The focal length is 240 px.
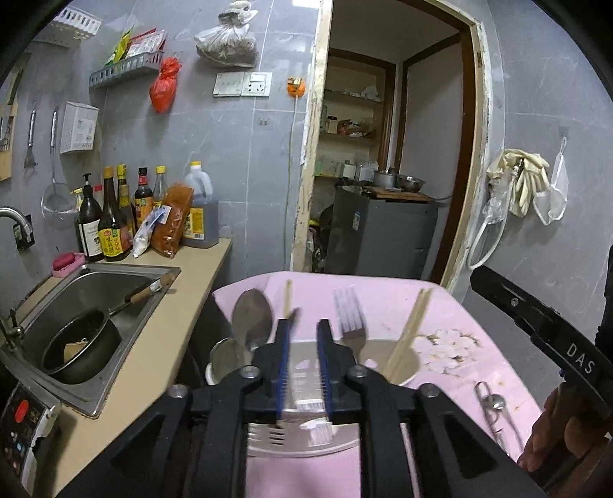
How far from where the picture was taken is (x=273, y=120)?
600 millimetres

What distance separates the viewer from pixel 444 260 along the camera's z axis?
3.167ft

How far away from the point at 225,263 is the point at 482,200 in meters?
1.067

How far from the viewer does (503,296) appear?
105 mm

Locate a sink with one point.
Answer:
[95, 302]

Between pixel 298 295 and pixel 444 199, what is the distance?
1.191m

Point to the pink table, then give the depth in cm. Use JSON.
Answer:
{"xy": [387, 302], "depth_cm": 49.2}

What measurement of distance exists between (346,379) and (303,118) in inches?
28.51

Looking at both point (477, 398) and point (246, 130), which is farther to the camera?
point (246, 130)

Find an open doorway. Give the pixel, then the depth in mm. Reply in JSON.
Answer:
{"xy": [390, 153], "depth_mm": 1752}

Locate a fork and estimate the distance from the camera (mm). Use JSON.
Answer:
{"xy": [351, 318], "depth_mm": 218}

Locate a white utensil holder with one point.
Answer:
(307, 387)

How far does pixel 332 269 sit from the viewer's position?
167.1cm

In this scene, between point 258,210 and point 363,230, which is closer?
point 258,210

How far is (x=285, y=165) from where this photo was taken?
671 mm

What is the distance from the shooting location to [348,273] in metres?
1.394

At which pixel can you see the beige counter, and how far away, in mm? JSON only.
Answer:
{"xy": [180, 318], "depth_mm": 374}

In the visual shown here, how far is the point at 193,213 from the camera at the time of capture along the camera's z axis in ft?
1.969

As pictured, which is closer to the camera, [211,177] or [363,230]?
[211,177]

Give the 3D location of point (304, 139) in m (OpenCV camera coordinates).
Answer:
(0.005, -0.387, 0.643)

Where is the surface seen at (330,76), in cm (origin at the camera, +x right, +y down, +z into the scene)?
(24.5, -167.7, 155.8)

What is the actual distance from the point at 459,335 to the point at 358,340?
34.9 centimetres

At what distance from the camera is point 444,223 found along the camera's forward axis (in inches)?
45.89
